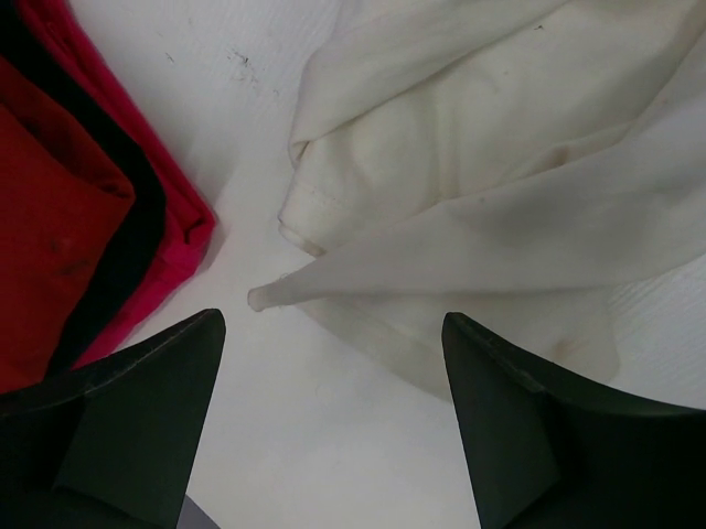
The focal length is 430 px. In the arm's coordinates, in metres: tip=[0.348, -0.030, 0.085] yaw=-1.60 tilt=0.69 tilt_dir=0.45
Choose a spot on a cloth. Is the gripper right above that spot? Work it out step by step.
Cloth: at (499, 160)
Where the gripper would land: (371, 285)
Gap right in the picture ≈ 0.047 m
Gap up in the picture ≈ 0.053 m
Picture right, in the arm's axes = (cos(yaw), sin(yaw)) = (cos(-1.60), sin(-1.60)) = (-0.029, -1.000)
Picture up, in the arm's axes = (-sin(yaw), cos(yaw)) = (1.000, -0.029)
Move = gap right × picture right + gap up × picture up = 0.047 × (-0.029, -1.000) + 0.053 × (1.000, -0.029) = (0.052, -0.049) m
Target = tip + move = (0.348, -0.030) + (0.052, -0.049) = (0.400, -0.079) m
Distance to move = √(0.052² + (-0.049)²) = 0.071 m
Lined up (within 0.02 m)? 0.071 ≥ 0.02, so no
